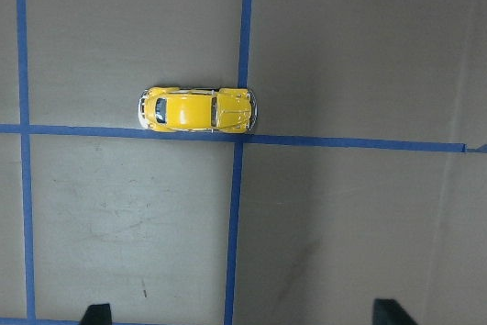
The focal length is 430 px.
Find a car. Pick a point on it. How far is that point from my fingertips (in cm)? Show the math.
Where the fingertips would meet: at (239, 312), depth ≈ 16.0 cm
Car: at (168, 109), depth ≈ 43.3 cm
Forward = object depth - fingertip depth = 43.3 - 16.0 = 27.3 cm
Right of the fingertips ≈ -5.1 cm
Down from the fingertips ≈ -10.8 cm
Total distance = √(forward² + right² + down²) = √(27.3² + (-5.1)² + (-10.8)²) = 29.8 cm
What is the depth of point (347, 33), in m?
0.455
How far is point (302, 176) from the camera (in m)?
0.485
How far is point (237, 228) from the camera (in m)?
0.497
